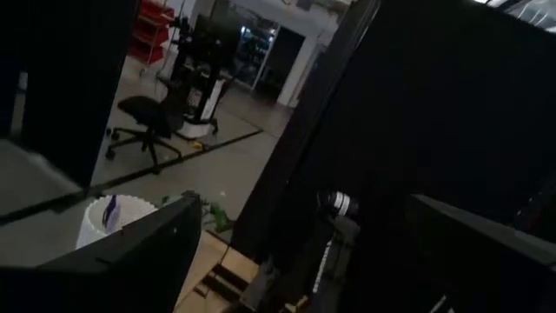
- What's farther from the viewpoint: point (x=117, y=160) or point (x=331, y=279)?
- point (x=117, y=160)
- What's farther from the viewpoint: point (x=253, y=23) or point (x=82, y=27)?
- point (x=253, y=23)
- What's farther from the viewpoint: point (x=151, y=176) or point (x=263, y=62)?
- point (x=263, y=62)
- how far between point (x=82, y=27) and point (x=263, y=62)
[centimetres]
- around 348 cm
